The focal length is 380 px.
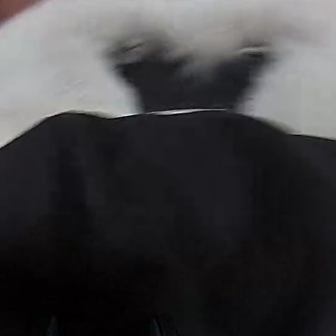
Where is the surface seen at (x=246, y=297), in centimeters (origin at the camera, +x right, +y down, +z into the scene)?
(2.9, 4.4, 12.5)

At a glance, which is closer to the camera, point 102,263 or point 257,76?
point 102,263

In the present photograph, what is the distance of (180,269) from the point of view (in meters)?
0.125

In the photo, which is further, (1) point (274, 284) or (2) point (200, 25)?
(2) point (200, 25)

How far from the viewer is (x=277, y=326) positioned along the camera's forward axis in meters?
0.121

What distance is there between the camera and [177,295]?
122 millimetres

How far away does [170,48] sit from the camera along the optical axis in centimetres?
26.8

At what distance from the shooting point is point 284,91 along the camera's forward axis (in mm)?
195

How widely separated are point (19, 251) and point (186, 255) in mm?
56

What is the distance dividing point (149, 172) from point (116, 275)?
1.63 inches

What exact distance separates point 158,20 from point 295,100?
0.131m

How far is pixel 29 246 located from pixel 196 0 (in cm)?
22.7

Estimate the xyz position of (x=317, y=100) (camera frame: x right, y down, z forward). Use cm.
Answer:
(7.8, -3.6, 18.3)

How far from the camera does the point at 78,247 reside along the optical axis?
0.119 m

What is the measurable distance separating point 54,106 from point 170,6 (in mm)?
129

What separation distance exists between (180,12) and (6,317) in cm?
23.8

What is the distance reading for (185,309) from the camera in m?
0.121

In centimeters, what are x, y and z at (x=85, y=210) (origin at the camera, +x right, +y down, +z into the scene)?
(-2.8, 1.4, 12.5)

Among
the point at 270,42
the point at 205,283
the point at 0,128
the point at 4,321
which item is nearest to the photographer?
the point at 4,321

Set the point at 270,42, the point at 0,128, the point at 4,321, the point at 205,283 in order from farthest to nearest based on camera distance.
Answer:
the point at 270,42 → the point at 0,128 → the point at 205,283 → the point at 4,321

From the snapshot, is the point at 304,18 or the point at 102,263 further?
the point at 304,18

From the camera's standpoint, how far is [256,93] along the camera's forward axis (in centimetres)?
20.8

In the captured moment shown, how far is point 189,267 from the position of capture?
0.126 metres
